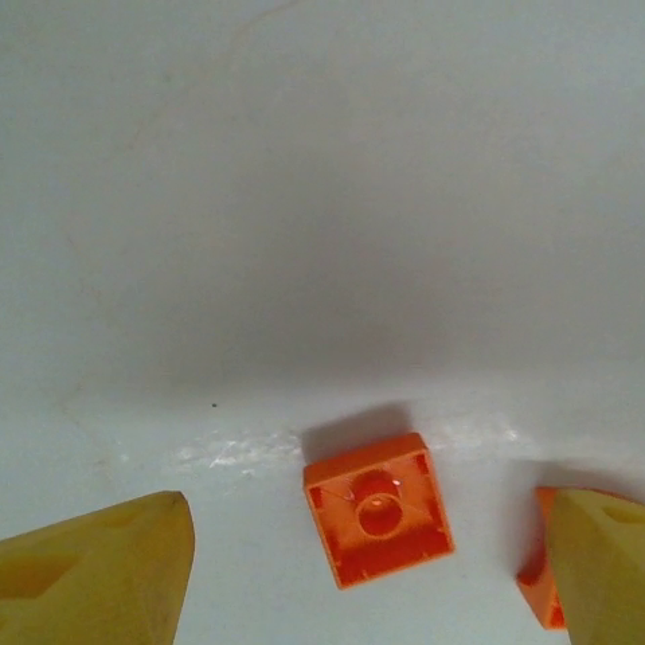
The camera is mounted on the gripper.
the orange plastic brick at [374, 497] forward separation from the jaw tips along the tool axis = 3.0 cm.
